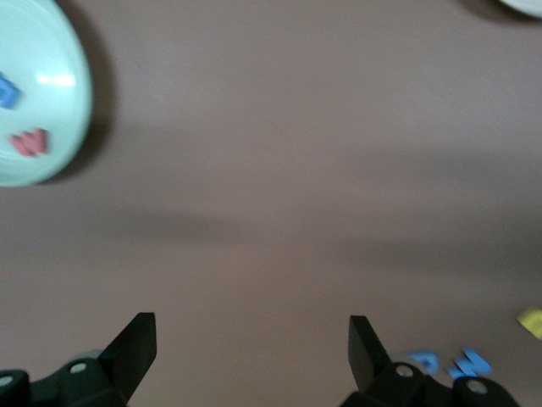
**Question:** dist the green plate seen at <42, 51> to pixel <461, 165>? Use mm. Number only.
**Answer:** 414

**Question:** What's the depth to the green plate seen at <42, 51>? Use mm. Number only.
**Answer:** 308

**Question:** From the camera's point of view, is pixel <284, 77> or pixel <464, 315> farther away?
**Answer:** pixel <464, 315>

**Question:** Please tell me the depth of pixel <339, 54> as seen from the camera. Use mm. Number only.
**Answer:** 297

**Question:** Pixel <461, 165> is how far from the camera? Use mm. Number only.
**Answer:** 315

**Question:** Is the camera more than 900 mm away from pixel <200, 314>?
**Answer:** no

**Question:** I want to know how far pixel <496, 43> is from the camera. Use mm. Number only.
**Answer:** 286

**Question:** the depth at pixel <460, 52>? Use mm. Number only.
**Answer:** 290

